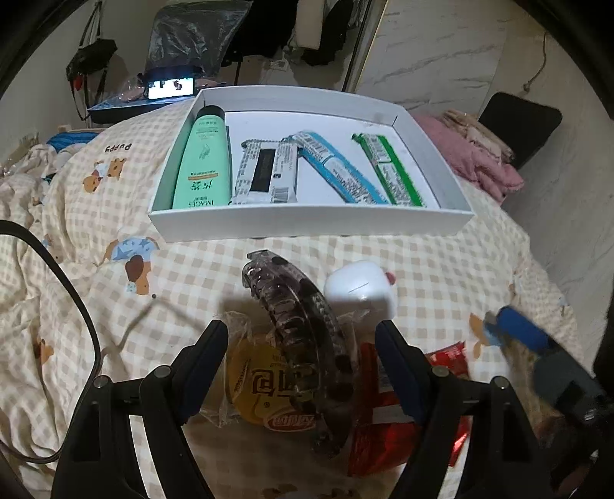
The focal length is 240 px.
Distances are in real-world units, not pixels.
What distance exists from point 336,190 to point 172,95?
729mm

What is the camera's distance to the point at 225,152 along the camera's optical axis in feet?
0.608

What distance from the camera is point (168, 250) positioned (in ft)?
0.509

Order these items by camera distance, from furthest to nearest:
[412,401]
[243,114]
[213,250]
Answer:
[243,114]
[213,250]
[412,401]

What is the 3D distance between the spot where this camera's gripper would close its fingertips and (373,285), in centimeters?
5.4

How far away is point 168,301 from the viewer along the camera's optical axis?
140 mm

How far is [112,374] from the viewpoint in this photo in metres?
0.100

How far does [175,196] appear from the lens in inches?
6.48

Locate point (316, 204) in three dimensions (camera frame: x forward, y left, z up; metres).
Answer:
(0.148, -0.010, 0.037)

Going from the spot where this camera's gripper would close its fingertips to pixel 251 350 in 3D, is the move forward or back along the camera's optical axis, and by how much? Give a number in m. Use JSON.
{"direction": "back", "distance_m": 0.021}

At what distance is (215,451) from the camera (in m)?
0.088

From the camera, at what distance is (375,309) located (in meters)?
0.147

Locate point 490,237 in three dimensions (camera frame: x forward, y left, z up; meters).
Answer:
(0.202, -0.215, 0.028)

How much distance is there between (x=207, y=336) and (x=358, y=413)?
86mm

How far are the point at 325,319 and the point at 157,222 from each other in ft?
0.409

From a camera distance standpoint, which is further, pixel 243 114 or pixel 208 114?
pixel 243 114

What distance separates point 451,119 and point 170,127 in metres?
0.777

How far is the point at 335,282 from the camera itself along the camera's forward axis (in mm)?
154

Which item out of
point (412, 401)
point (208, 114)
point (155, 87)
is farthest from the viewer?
point (155, 87)

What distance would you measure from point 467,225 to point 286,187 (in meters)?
0.192

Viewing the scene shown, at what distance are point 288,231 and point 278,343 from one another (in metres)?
0.087

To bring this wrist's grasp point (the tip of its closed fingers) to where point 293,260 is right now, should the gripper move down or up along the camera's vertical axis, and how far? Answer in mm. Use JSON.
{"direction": "up", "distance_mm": 36}

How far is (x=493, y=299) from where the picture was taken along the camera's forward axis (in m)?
0.153

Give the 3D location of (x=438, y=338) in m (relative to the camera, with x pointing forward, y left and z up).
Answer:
(0.136, -0.094, -0.052)

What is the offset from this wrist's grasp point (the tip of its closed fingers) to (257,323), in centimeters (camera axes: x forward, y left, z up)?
(1.1, 2.7, -0.3)

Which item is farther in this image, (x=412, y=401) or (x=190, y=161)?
(x=190, y=161)

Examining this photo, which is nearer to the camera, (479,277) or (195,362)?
(195,362)
